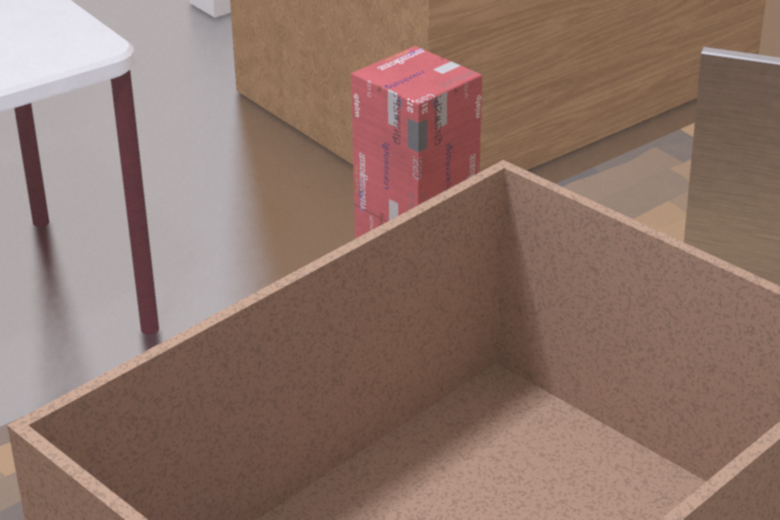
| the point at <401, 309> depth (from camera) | 101.5 centimeters |
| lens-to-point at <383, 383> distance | 103.3 centimeters |
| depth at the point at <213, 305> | 233.8 centimeters |
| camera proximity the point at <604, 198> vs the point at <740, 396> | the point at <740, 396> |
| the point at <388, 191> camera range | 111.5 centimeters |
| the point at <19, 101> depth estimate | 195.5 centimeters |
